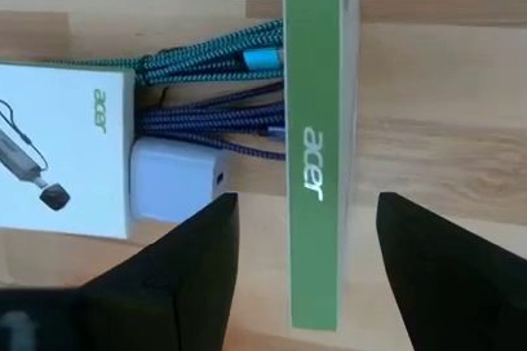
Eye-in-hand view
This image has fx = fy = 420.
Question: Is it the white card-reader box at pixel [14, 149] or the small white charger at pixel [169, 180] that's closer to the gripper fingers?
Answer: The small white charger

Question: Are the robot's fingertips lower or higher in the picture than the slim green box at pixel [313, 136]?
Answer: Lower

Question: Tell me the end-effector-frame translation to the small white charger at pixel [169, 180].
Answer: 2.5 inches left, 1.4 inches down, 3.7 inches forward

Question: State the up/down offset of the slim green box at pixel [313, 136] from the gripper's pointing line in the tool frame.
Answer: 0.5 inches up

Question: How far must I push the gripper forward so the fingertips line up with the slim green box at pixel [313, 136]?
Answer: 0.9 inches

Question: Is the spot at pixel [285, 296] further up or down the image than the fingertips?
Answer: Down

